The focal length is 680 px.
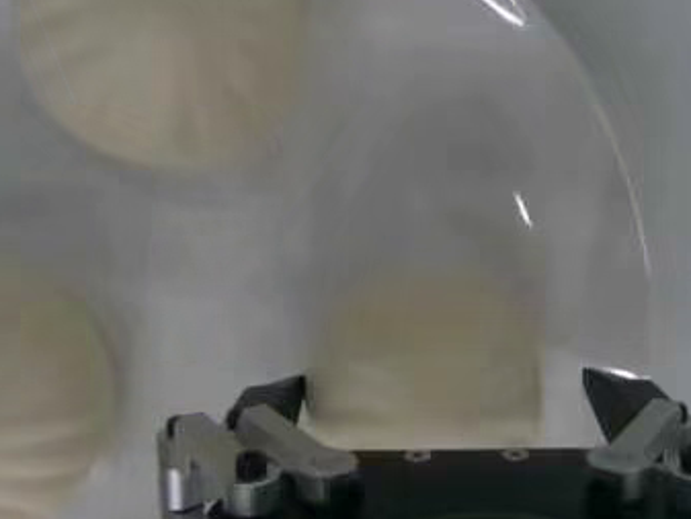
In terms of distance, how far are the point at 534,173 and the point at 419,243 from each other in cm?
4.7

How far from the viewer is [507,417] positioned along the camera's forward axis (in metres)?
0.231

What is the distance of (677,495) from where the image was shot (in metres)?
0.142

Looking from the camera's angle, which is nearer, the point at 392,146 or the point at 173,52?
the point at 173,52

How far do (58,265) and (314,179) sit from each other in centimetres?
8.4

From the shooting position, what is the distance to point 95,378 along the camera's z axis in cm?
21.5

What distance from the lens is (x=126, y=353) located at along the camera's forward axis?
22.7 cm

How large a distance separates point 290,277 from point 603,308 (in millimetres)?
110

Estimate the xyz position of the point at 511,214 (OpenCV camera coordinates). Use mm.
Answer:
(59, -16, 232)

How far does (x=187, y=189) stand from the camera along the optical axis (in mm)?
223

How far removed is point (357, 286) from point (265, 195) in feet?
0.142

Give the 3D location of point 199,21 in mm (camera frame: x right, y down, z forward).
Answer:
(-43, -71, 203)

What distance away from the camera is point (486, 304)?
0.772ft

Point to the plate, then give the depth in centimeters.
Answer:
[435, 109], 22.6 centimeters

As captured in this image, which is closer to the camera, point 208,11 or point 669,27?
point 208,11

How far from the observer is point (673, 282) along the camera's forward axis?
25.9 cm

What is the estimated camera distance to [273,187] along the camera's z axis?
0.743 feet

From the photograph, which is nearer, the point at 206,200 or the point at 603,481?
the point at 603,481
